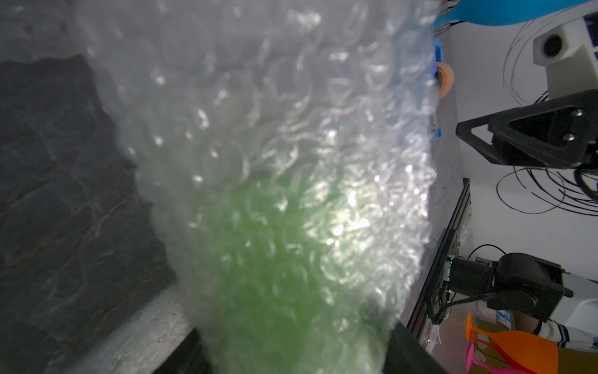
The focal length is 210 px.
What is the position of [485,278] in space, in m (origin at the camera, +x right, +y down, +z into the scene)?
(0.336, 0.150, 0.372)

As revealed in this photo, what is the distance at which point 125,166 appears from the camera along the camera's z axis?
3.69 inches

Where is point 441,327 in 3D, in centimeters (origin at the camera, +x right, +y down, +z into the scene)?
(28.4, 25.6, 40.9)

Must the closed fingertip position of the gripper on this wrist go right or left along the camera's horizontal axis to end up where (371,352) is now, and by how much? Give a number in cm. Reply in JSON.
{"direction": "right", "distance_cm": 2.5}

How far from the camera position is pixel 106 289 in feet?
0.298

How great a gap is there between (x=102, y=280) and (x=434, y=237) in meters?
0.466

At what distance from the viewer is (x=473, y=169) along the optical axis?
1.857 feet

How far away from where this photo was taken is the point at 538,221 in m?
0.545

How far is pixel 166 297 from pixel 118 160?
66 millimetres

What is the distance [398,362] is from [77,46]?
0.157 metres

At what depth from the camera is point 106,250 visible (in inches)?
3.57

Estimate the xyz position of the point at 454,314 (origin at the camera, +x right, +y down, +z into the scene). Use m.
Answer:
(0.362, 0.271, 0.477)

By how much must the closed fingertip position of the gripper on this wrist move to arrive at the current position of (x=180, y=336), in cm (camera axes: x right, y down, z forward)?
(-6.2, 2.4, 1.6)

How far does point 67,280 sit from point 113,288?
0.016 meters

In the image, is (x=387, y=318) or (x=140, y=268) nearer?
(x=387, y=318)

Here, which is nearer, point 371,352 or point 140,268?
point 371,352

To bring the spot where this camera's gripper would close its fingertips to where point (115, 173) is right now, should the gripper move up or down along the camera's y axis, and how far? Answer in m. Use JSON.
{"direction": "up", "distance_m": 0.057}

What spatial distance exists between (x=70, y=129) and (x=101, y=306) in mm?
70

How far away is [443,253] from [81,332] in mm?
509

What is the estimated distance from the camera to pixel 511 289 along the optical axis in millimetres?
337

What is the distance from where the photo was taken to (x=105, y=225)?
3.55 inches

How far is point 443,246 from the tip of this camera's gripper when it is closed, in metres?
0.454

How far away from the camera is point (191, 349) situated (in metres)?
0.066

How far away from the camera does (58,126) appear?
7.9 centimetres

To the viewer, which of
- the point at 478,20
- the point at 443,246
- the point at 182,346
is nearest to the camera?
the point at 182,346

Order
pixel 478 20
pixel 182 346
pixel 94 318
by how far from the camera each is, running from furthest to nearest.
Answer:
pixel 478 20 → pixel 94 318 → pixel 182 346
